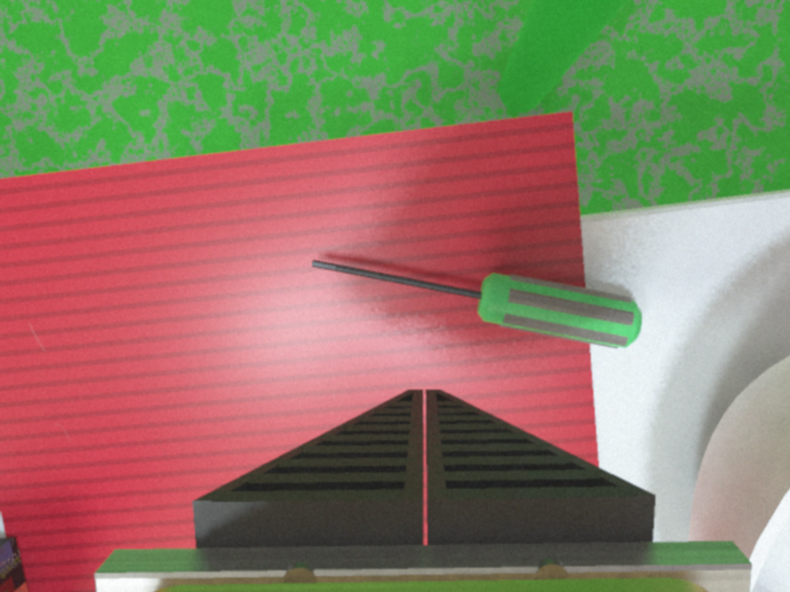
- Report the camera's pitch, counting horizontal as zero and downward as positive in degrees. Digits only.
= 78
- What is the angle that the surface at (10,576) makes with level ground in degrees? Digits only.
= 90
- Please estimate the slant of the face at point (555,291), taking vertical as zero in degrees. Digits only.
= 37
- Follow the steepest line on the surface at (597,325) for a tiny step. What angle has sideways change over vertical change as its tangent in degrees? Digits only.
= 83
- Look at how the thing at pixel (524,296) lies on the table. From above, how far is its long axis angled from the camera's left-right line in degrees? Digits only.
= 10
